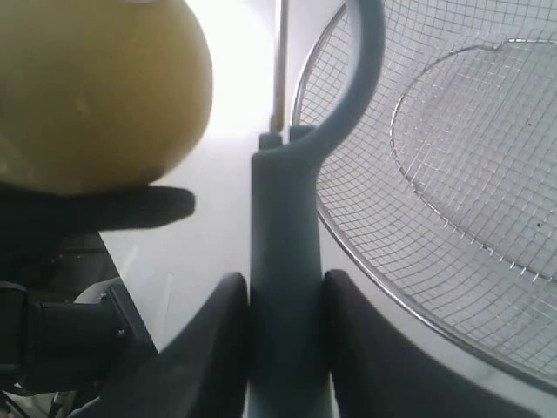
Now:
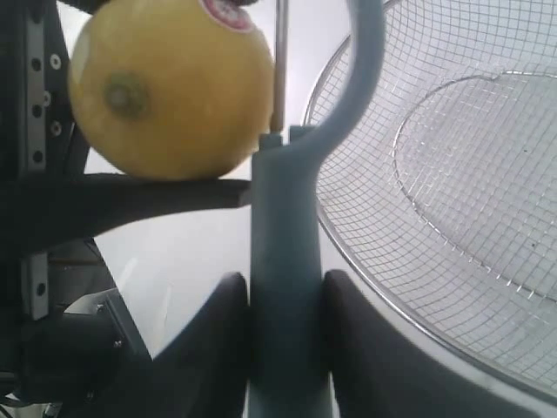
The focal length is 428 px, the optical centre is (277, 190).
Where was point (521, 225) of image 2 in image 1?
[526, 203]
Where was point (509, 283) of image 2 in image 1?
[512, 265]
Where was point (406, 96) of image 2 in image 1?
[404, 70]
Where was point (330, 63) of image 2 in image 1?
[321, 38]
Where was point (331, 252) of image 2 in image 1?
[328, 236]
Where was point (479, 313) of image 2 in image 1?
[481, 297]
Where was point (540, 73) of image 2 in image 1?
[544, 40]
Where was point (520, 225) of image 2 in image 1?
[524, 203]
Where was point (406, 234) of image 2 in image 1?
[405, 216]
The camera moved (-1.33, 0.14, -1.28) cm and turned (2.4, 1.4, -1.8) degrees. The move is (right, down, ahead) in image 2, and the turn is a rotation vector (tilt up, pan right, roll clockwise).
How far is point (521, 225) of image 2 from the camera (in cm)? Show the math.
In image 1: (526, 203)
Lens distortion: small
With the camera's turn undone = (526, 203) rotated by (-2.4, -1.4, 1.8) degrees = (512, 228)
Shift in x = 512 - 521 = -9 px, too small to triangulate
Depth ≈ 26.6 cm
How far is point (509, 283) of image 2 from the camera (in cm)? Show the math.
In image 1: (512, 265)
Lens distortion: small
With the camera's turn undone = (512, 265) rotated by (-2.4, -1.4, 1.8) degrees = (498, 290)
Shift in x = 498 - 509 = -11 px
Pixels from centre = 498 - 277 = 221 px
Depth = (focal length · move right - pixels from centre · move ahead) / shift = (428 · (-1.33) - 221 · (-1.28)) / (-11) = (-569.24 - (-282.88)) / (-11) = -286.36 / (-11) = 26.0 cm
